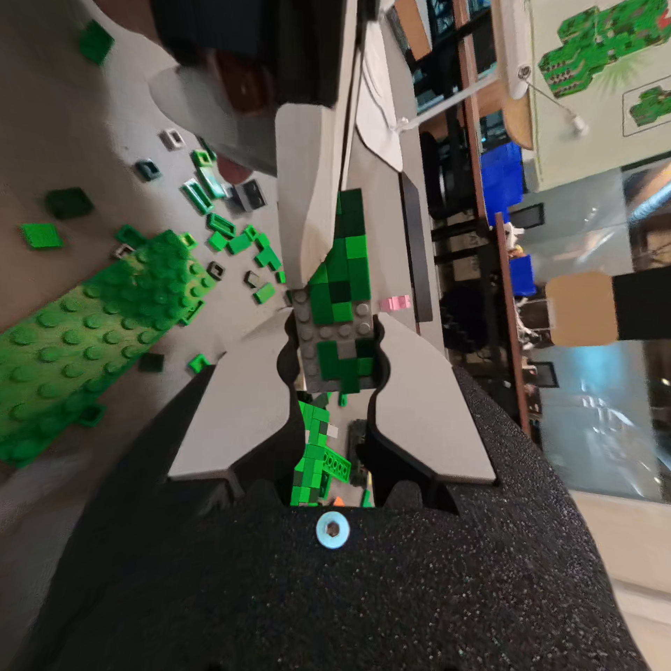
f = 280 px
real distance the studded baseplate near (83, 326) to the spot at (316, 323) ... 84 mm.
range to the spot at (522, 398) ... 1431 mm.
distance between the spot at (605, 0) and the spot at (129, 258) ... 474 mm.
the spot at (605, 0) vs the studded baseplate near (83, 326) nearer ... The studded baseplate near (83, 326).
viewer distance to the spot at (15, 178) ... 95 mm.
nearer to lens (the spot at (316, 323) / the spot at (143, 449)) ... The spot at (143, 449).
